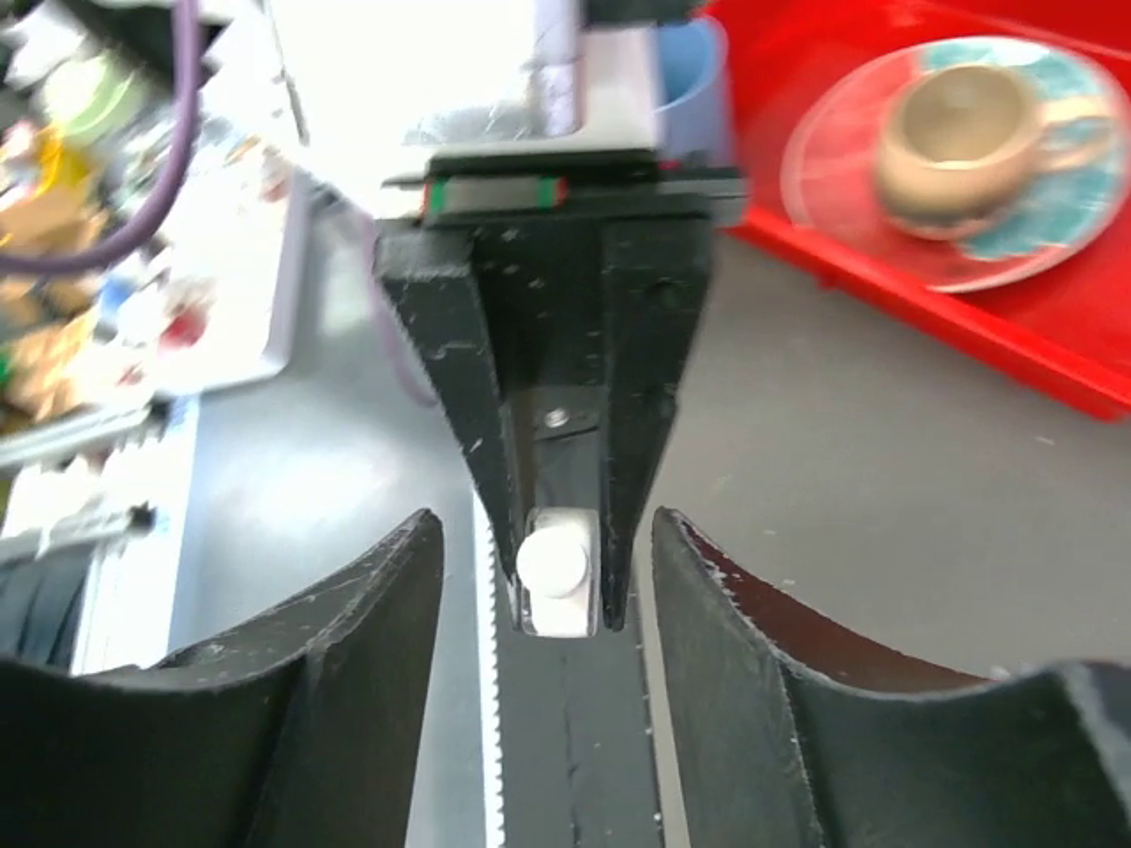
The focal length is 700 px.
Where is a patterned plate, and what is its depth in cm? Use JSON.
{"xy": [1066, 211], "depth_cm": 46.1}
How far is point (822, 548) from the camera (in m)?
0.47
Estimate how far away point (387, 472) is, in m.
0.63
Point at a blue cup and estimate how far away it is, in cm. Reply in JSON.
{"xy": [693, 113], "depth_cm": 49.4}
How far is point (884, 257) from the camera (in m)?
0.50
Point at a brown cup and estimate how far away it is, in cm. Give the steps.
Pixel: (979, 140)
Edge pixels: (940, 70), (1020, 194)
Span in pixels = sqrt((1020 - 940)**2 + (194 - 70)**2) = 148 px
True span ~ 9.6 cm
Distance = focal length * true span / span in pixels = 700 * 9.6 / 148 = 45.4 cm
